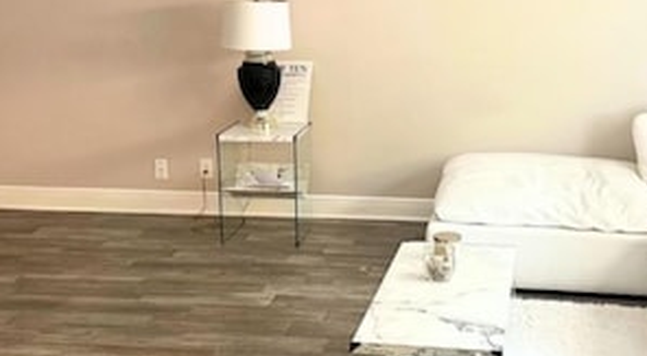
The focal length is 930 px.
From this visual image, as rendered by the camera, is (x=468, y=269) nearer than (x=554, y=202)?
Yes

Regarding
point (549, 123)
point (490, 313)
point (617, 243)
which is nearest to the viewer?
point (490, 313)

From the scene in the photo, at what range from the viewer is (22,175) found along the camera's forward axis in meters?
5.62

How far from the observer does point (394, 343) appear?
2797 mm

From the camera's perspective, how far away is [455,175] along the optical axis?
4.49m

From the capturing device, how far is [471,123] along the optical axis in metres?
4.99

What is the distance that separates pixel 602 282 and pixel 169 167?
2.55 meters

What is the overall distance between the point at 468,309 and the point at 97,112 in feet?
10.1

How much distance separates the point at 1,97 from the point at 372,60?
2159 mm

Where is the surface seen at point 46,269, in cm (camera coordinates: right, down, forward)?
(-130, 43, 462)

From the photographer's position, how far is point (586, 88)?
4.81m

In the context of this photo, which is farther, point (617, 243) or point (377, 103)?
point (377, 103)

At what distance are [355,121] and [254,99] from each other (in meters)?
0.59

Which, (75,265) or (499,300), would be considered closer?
(499,300)

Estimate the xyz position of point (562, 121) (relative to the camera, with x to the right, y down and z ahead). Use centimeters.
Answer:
(128, -30, 488)

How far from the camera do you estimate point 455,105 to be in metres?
4.99

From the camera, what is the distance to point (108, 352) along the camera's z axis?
371cm

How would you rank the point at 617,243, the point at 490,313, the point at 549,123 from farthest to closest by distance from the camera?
1. the point at 549,123
2. the point at 617,243
3. the point at 490,313

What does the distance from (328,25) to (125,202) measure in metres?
1.57

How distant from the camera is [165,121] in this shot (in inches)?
210

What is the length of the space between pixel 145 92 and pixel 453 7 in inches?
70.5

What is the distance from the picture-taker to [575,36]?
474 cm

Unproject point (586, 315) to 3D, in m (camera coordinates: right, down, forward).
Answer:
(1.09, 0.57, 3.82)
